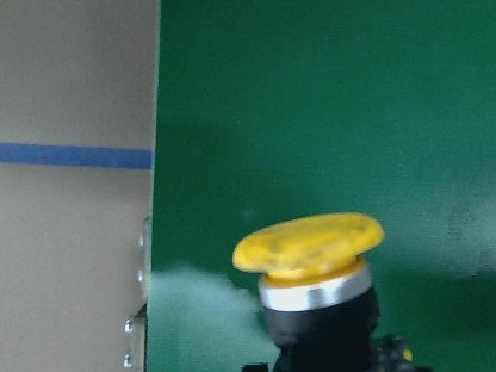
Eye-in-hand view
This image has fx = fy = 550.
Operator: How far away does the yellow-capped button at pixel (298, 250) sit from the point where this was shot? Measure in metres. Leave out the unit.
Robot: 0.144
